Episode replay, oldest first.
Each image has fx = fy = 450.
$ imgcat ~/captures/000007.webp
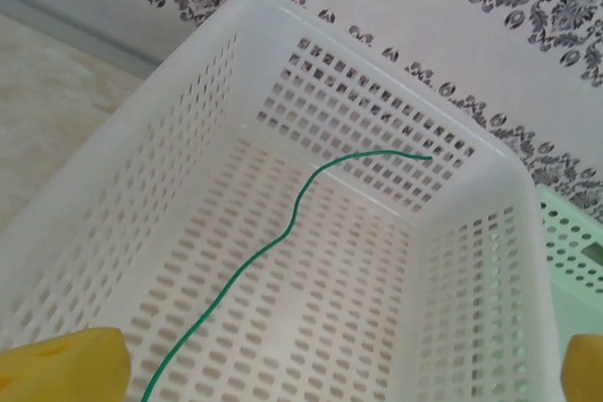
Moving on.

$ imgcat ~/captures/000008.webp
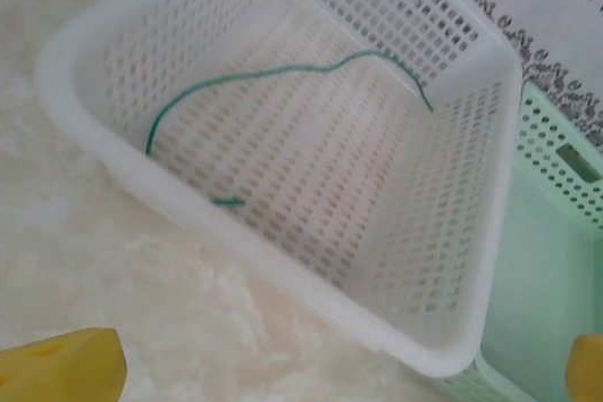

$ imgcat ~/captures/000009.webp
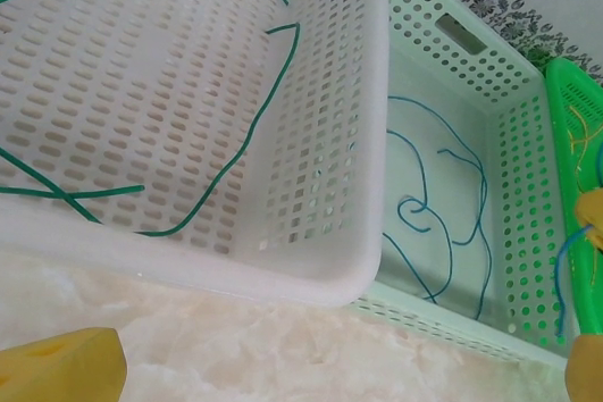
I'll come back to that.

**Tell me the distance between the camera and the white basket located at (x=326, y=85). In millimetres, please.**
324mm.

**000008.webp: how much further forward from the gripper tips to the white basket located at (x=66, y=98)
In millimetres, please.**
109mm.

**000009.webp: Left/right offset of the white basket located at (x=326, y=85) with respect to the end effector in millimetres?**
Left: 14mm.

